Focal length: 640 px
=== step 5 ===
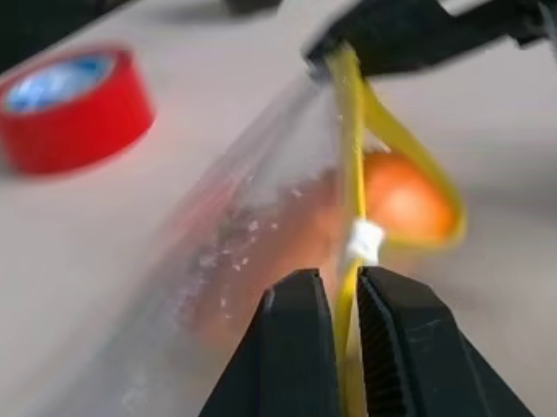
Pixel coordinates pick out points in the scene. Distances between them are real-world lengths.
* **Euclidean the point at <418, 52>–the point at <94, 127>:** 261 millimeters
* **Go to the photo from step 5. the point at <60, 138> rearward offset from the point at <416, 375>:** 341 millimeters
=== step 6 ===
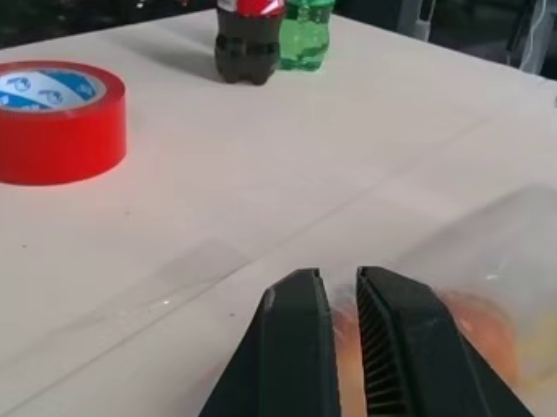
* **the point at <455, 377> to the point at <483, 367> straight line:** 6 millimeters
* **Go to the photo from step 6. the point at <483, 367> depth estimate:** 71 millimeters
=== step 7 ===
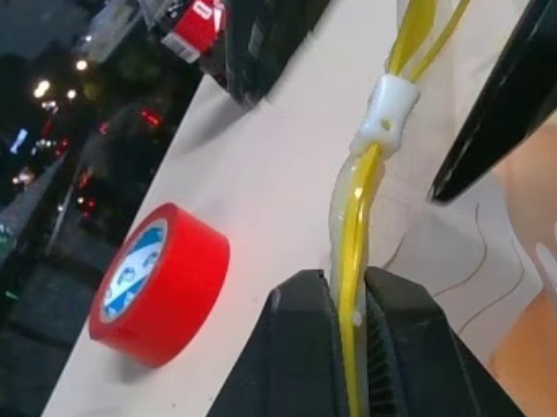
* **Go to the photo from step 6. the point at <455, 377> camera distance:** 67 millimeters
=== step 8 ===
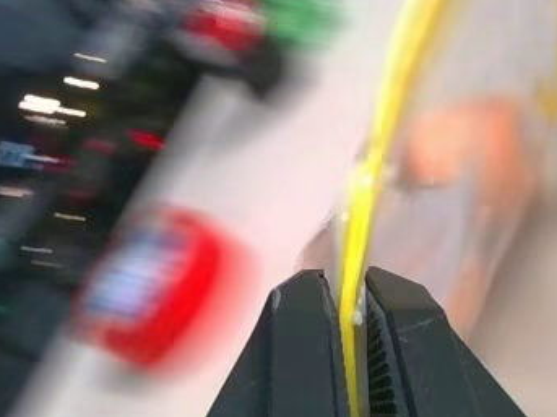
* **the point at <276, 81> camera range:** 539 millimeters
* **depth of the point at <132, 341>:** 381 millimeters
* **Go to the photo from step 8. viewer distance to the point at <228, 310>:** 400 millimeters
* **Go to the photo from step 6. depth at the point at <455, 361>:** 69 millimeters
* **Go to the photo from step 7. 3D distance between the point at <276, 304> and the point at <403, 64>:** 47 millimeters
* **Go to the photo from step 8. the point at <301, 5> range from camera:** 558 millimeters
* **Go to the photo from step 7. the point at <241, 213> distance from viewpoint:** 470 millimeters
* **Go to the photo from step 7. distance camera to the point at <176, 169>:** 678 millimeters
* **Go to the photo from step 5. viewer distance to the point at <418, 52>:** 212 millimeters
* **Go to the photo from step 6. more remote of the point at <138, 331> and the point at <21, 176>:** the point at <21, 176>
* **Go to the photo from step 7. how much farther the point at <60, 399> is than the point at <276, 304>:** 488 millimeters
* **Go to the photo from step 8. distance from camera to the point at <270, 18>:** 547 millimeters
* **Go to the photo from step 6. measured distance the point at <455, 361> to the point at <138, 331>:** 239 millimeters
